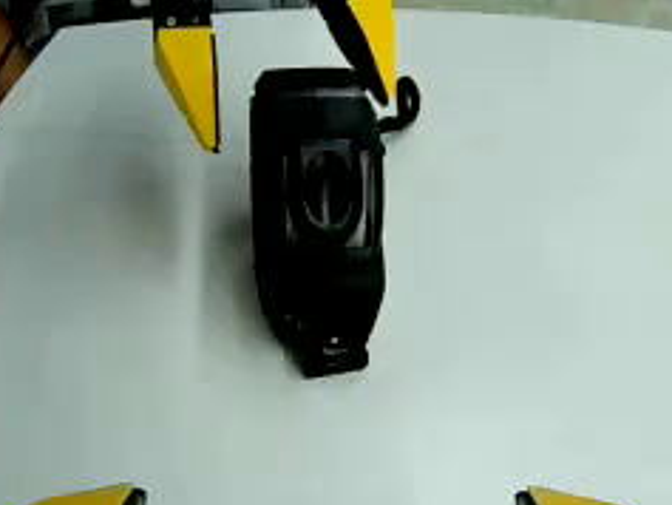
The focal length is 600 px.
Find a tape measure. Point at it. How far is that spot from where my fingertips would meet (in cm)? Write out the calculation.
Where the fingertips would meet: at (350, 472), depth ≈ 12.5 cm
Tape measure: at (316, 202), depth ≈ 20.6 cm
Forward = object depth - fingertip depth = 20.6 - 12.5 = 8.1 cm
Right of the fingertips ≈ -1.0 cm
Down from the fingertips ≈ -6.0 cm
Total distance = √(forward² + right² + down²) = √(8.1² + (-1.0)² + (-6.0)²) = 10.1 cm
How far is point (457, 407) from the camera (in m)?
0.203
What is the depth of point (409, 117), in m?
0.378
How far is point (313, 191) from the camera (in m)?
0.206
